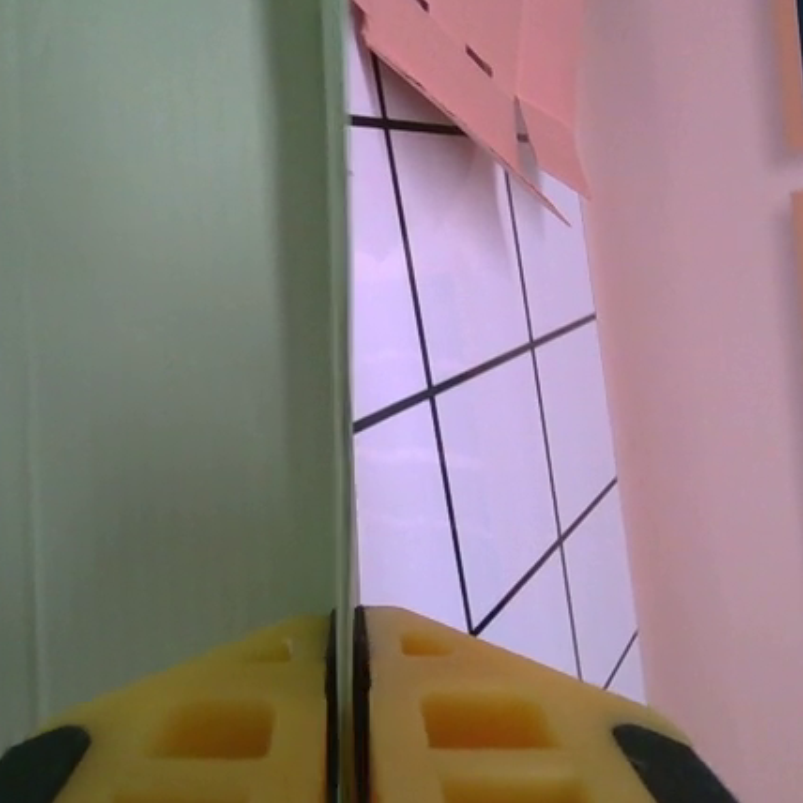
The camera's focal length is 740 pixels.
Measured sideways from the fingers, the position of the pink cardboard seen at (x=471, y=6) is 5.6 centimeters to the right.
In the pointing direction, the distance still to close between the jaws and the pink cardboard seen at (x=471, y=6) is 28.1 centimeters.
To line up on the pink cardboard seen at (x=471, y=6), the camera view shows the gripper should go up.
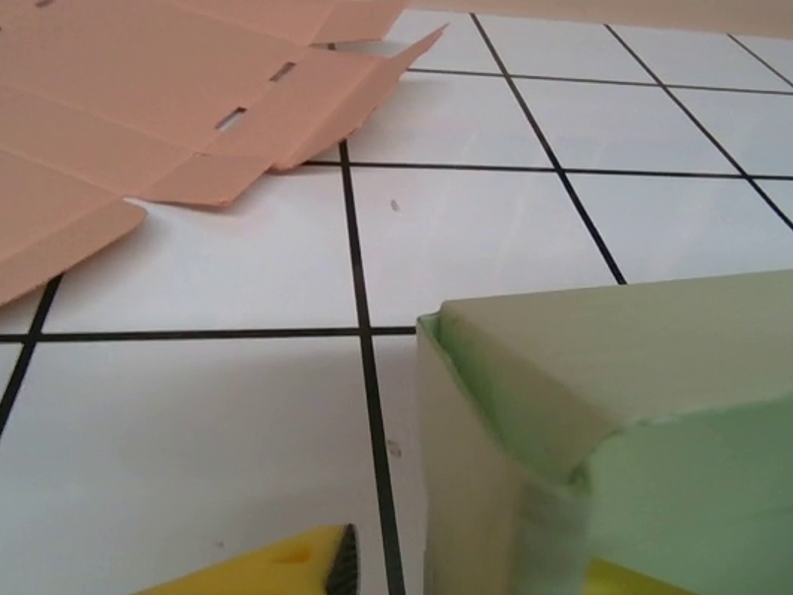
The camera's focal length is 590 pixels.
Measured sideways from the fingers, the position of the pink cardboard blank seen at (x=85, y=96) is 14.9 centimeters to the left.
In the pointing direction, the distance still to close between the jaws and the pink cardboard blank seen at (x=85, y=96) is 21.8 centimeters.
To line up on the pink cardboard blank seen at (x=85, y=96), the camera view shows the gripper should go up.
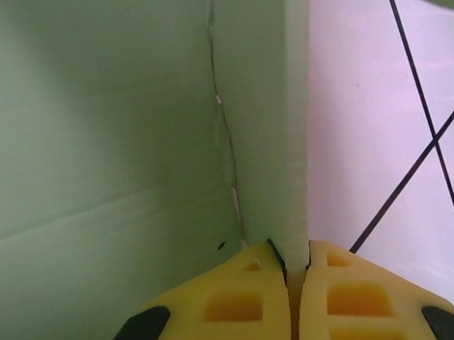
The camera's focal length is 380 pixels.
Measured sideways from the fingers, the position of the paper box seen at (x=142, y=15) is 3.8 centimeters to the left.
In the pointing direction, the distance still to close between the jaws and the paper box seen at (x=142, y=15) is 3.1 centimeters.
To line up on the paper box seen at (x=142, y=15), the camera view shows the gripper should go up.
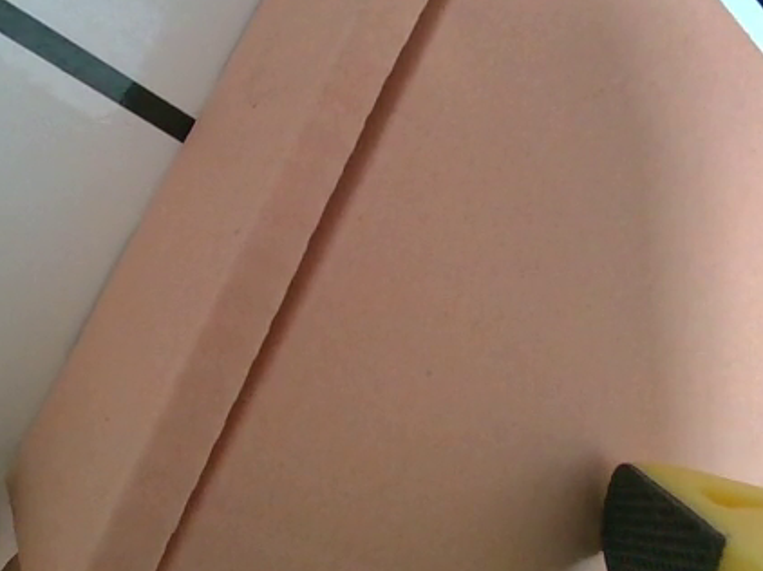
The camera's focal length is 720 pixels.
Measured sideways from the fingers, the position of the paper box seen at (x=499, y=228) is 2.4 centimeters to the right.
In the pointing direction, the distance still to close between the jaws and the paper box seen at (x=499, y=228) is 0.7 centimeters.
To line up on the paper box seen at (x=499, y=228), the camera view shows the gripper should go up.
